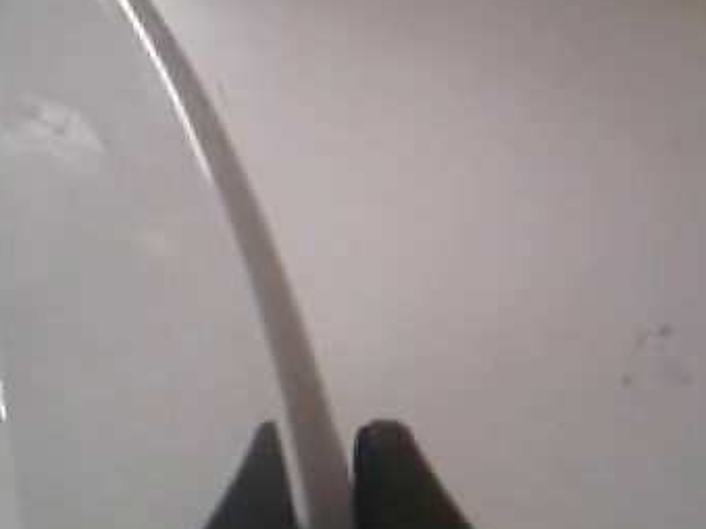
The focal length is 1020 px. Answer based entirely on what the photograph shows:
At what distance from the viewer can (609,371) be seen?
13.35 inches

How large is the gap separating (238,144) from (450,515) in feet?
1.200

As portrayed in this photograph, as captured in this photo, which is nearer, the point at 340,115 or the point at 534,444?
the point at 534,444

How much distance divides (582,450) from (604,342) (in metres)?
0.037

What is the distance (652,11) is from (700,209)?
0.081 meters

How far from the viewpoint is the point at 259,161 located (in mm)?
447

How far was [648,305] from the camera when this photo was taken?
341 millimetres

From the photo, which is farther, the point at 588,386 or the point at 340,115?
the point at 340,115

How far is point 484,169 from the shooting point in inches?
15.33

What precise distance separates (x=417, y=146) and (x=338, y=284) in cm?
6.3

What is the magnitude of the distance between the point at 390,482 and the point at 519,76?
30.4 cm

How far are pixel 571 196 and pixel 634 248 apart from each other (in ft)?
0.101

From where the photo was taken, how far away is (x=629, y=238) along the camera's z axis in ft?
1.154

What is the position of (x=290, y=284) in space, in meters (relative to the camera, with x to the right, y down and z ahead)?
(-0.025, 0.008, 0.415)

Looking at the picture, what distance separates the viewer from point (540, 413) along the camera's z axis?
0.345 meters

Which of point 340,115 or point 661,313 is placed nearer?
point 661,313

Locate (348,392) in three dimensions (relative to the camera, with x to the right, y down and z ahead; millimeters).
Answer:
(-2, 48, 383)

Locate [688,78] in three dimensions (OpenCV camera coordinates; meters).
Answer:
(0.115, -0.064, 0.362)

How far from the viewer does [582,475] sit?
33.2 cm

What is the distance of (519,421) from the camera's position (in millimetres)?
348

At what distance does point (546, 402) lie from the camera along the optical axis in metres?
0.345
